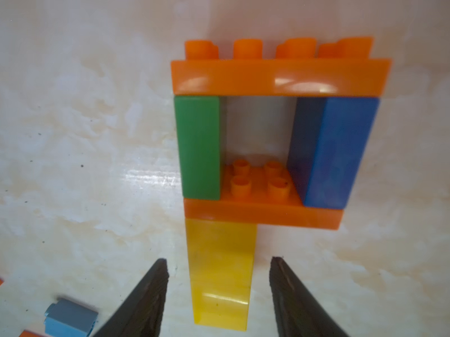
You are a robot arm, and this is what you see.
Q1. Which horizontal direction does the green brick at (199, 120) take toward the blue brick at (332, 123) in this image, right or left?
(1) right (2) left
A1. (1)

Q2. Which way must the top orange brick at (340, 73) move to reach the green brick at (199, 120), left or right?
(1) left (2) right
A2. (1)

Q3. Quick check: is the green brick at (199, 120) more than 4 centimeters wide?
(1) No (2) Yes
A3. (1)

